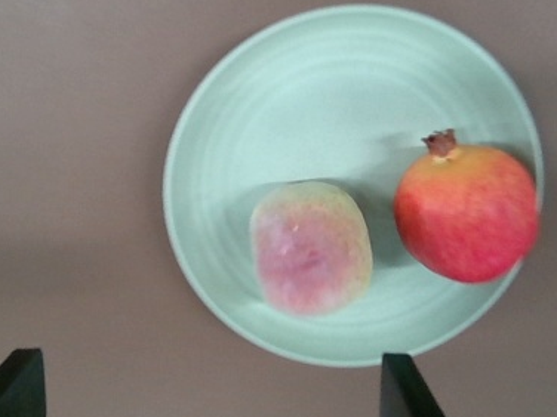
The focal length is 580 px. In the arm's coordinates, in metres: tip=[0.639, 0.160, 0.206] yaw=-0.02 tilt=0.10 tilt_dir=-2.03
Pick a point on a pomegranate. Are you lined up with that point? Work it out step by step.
Pomegranate: at (467, 216)
Spot straight below the gripper: (248, 187)
Gap right in the image ≈ 0.116 m
Gap up in the image ≈ 0.001 m
Image right, in the arm's axes = (cos(yaw), sin(yaw)) = (cos(-0.02), sin(-0.02)) = (1.000, -0.020)
Image up, in the arm's axes = (-sin(yaw), cos(yaw)) = (0.020, 1.000)
Move = gap right * image right + gap up * image up = 0.116 * (1.000, -0.020) + 0.001 * (0.020, 1.000) = (0.116, -0.001) m
Target = tip + move = (0.639, 0.160) + (0.116, -0.001) = (0.755, 0.159) m
Length of the move = sqrt(0.116^2 + (-0.001)^2) = 0.116 m
Lined up (within 0.02 m)? 0.116 >= 0.02, so no
